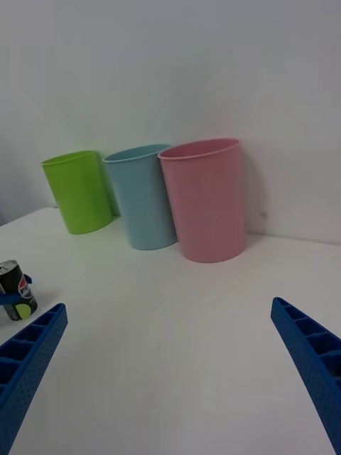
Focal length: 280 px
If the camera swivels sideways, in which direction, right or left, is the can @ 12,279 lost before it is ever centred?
right
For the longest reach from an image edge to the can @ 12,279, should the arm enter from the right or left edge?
right
